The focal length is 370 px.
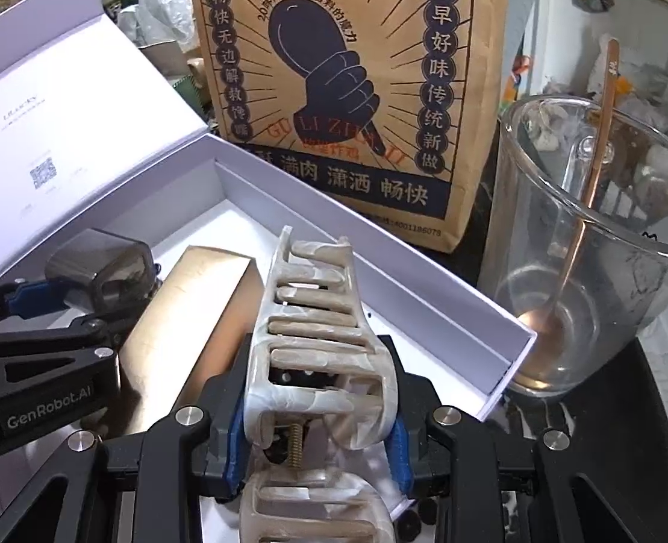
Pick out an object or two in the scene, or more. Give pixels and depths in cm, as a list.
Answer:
- copper spoon [574, 251]: 8.1 cm
- tall brown paper bag [332, 46]: 14.7 cm

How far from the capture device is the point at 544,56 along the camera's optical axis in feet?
4.52

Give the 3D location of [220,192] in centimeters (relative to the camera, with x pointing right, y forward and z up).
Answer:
(-8.0, 25.0, 5.5)

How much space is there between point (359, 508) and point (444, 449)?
0.097 feet

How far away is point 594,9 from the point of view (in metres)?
1.11

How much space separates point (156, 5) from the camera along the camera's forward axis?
0.28 meters

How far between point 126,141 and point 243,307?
0.473ft

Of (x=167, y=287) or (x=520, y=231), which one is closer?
(x=520, y=231)

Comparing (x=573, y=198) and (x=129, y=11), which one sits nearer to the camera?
(x=573, y=198)

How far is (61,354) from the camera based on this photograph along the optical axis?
0.10 meters

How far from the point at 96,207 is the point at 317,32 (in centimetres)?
16.0

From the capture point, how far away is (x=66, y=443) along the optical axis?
0.06 m

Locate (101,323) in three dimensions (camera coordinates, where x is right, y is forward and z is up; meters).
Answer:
(-0.092, 0.126, -0.022)

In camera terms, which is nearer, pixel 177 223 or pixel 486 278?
pixel 486 278

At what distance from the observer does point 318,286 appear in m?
0.12

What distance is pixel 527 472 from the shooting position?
0.07 metres

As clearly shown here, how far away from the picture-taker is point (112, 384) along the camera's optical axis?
0.10 m

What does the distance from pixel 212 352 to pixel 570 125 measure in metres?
0.17
